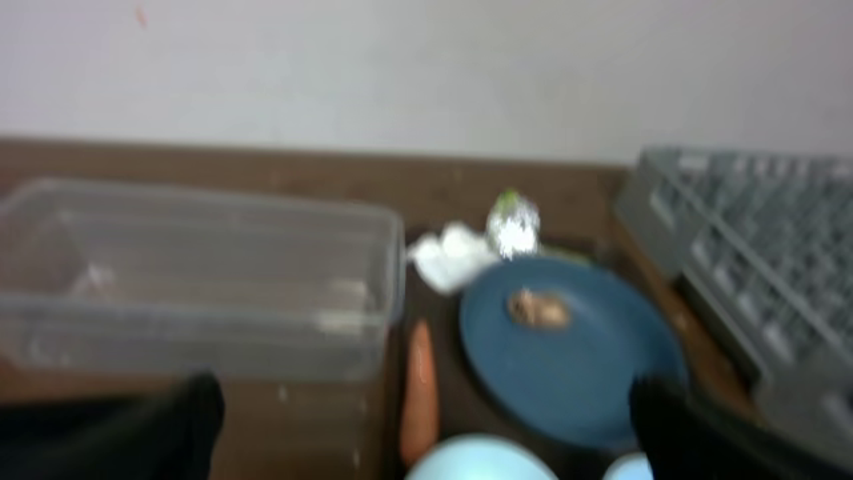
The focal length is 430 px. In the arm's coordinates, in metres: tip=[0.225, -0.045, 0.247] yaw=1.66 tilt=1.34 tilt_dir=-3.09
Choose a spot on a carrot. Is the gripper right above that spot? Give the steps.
Carrot: at (419, 422)
Spot straight below the gripper: below the image
Gap right in the image ≈ 0.028 m
Gap up in the image ≈ 0.112 m
Image right, in the arm's axes = (cos(yaw), sin(yaw)) = (cos(1.66), sin(1.66)) = (-0.089, 0.996)
Image up, in the arm's axes = (-sin(yaw), cos(yaw)) = (-0.996, -0.089)
Move = gap right × image right + gap up × image up = 0.028 × (-0.089, 0.996) + 0.112 × (-0.996, -0.089) = (-0.114, 0.018) m
Target = tip + move = (0.225, -0.045) + (-0.114, 0.018) = (0.111, -0.027) m
Length of the move = √((-0.114)² + 0.018²) = 0.115 m
Lined up (within 0.02 m)? 0.115 ≥ 0.02, so no
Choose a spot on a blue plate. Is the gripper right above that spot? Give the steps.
Blue plate: at (557, 374)
Spot straight below the gripper: below the image
Gap right in the image ≈ 0.160 m
Gap up in the image ≈ 0.181 m
Image right, in the arm's axes = (cos(yaw), sin(yaw)) = (cos(1.66), sin(1.66)) = (-0.089, 0.996)
Image up, in the arm's axes = (-sin(yaw), cos(yaw)) = (-0.996, -0.089)
Move = gap right × image right + gap up × image up = 0.160 × (-0.089, 0.996) + 0.181 × (-0.996, -0.089) = (-0.195, 0.143) m
Target = tip + move = (0.225, -0.045) + (-0.195, 0.143) = (0.030, 0.098) m
Length of the move = √((-0.195)² + 0.143²) = 0.242 m
Lined up (within 0.02 m)? 0.242 ≥ 0.02, so no
